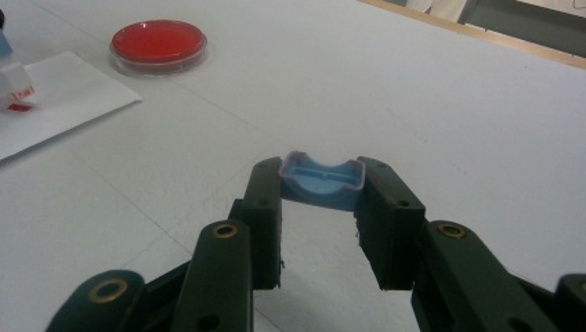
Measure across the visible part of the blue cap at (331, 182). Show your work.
Physical span ≈ 2.2 cm
Opposite edges: (279, 174), (362, 187)
Span in the image = sqrt((362 - 279)^2 + (187 - 174)^2) = 84 px
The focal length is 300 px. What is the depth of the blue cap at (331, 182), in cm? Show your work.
Distance = focal length * physical span / span in the image = 300 * 2.2 / 84 = 7.9 cm
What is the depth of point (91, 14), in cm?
31.6
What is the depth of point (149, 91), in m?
0.23
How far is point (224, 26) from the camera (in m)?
0.32
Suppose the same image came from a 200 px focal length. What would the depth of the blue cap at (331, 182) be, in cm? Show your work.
Distance = focal length * physical span / span in the image = 200 * 2.2 / 84 = 5.2 cm
